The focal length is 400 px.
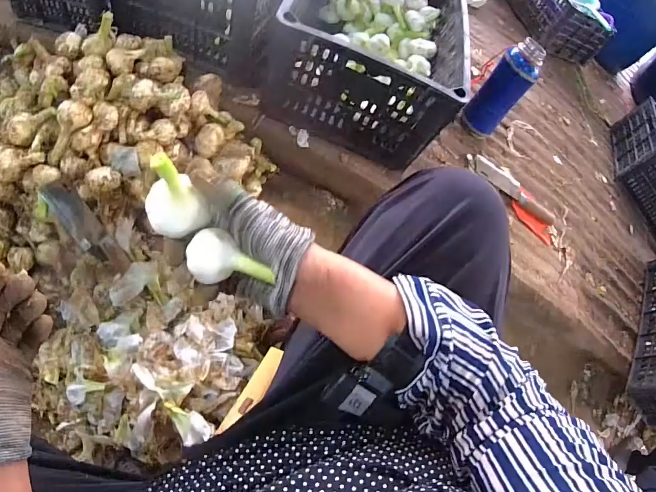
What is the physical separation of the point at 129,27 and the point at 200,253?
603mm

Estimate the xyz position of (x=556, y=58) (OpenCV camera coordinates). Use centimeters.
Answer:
(80.5, -59.1, 105.3)

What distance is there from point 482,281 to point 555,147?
857 millimetres

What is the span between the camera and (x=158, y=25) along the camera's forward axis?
0.61 metres

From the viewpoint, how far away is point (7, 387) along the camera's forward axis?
0.21m

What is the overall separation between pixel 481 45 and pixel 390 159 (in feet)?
1.95

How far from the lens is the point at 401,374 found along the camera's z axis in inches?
11.83

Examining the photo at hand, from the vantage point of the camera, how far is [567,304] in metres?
0.83

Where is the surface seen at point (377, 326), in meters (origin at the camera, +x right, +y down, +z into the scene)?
(0.040, 0.062, 0.305)

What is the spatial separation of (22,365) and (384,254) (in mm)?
332

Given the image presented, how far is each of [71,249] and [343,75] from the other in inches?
20.45

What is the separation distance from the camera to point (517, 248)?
0.79 meters

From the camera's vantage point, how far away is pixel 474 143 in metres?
0.84

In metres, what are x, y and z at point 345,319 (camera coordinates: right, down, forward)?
(0.015, 0.057, 0.311)

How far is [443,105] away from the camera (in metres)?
0.57

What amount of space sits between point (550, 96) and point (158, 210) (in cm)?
120.1

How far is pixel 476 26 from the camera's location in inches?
37.99

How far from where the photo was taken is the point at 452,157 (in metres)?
0.80
